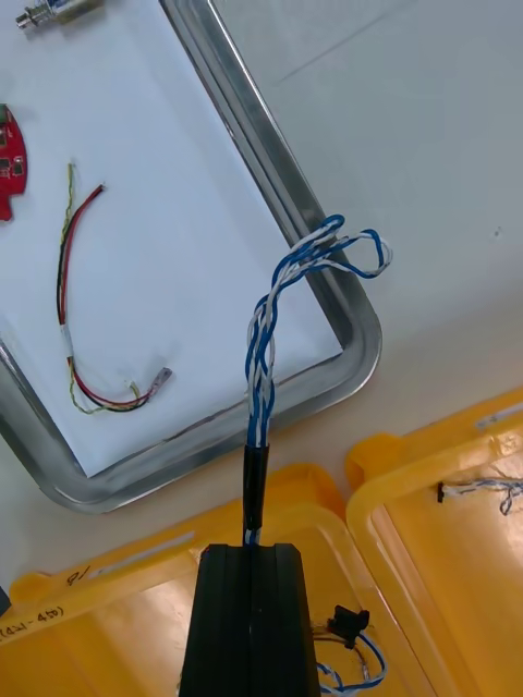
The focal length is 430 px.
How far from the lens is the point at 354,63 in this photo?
0.812 feet

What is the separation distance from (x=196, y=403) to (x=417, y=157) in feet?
0.701

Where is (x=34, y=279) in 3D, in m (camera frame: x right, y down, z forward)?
(-0.150, -0.047, 0.294)

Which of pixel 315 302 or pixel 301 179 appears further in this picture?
pixel 315 302

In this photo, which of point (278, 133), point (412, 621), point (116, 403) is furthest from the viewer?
point (116, 403)

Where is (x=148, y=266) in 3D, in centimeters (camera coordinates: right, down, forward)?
(-6.9, -5.4, 28.5)

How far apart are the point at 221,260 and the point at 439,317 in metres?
0.147

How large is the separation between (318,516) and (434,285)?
16.0cm

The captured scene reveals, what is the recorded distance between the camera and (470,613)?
1.082 feet

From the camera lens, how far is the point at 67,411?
1.040 feet

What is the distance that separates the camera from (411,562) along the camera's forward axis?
0.320m

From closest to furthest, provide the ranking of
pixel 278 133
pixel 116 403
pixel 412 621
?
pixel 278 133 < pixel 412 621 < pixel 116 403

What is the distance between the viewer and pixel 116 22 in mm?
251

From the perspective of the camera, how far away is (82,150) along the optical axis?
270 mm

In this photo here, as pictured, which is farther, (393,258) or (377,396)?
(377,396)

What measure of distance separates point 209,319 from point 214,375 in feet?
0.129

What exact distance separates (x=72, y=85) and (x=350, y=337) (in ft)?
0.764

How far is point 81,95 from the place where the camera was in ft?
0.861

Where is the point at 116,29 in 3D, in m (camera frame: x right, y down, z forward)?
(-0.081, -0.189, 0.252)

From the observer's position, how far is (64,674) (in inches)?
14.42

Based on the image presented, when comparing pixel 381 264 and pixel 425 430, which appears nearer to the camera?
pixel 381 264

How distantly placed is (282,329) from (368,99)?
0.147 meters

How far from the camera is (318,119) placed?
0.841ft
